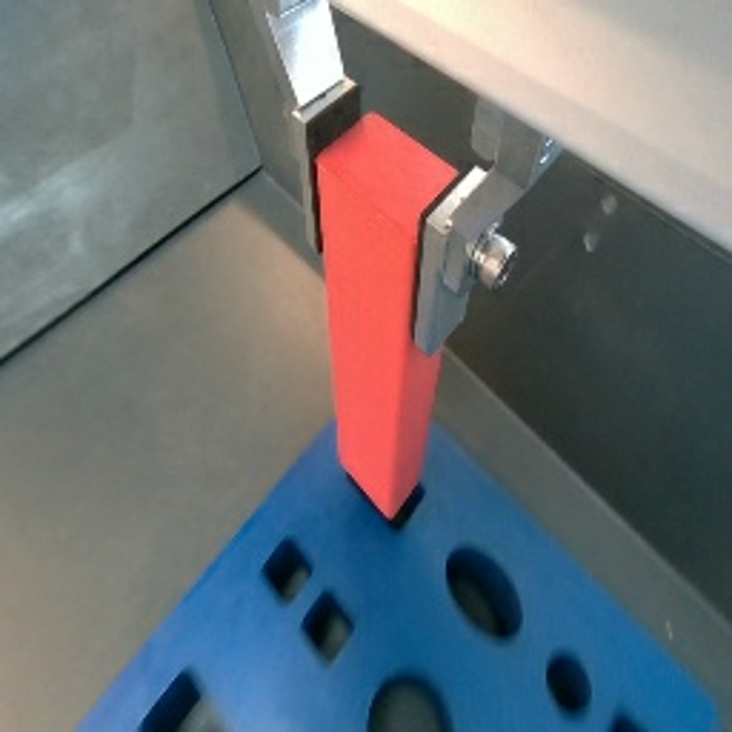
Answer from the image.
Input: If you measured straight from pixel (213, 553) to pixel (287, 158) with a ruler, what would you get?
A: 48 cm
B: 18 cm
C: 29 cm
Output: C: 29 cm
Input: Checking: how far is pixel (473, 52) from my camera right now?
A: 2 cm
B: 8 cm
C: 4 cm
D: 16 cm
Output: B: 8 cm
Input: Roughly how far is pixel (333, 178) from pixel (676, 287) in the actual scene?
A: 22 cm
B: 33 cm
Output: A: 22 cm
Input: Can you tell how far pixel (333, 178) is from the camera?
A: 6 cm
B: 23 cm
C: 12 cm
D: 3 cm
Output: C: 12 cm
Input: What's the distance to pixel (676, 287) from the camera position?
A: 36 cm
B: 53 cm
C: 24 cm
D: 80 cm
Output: C: 24 cm
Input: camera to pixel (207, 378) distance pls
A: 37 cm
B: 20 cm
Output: A: 37 cm
